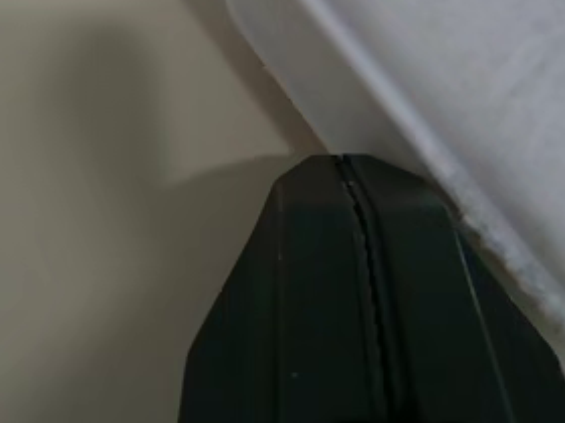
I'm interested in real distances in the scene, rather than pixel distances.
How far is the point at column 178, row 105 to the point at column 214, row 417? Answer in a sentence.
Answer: The 3D distance between the point at column 178, row 105 and the point at column 214, row 417 comes to 0.058 m.
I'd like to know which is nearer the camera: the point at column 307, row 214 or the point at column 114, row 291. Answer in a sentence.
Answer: Looking at the point at column 307, row 214 and the point at column 114, row 291, what sits nearer the lens is the point at column 307, row 214.
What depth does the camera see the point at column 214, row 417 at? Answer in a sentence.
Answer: The point at column 214, row 417 appears at a camera distance of 0.062 m.
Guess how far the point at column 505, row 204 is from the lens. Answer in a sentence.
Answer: The point at column 505, row 204 has a depth from the camera of 0.079 m.
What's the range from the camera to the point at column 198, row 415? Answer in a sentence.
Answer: The camera is separated from the point at column 198, row 415 by 0.063 m.
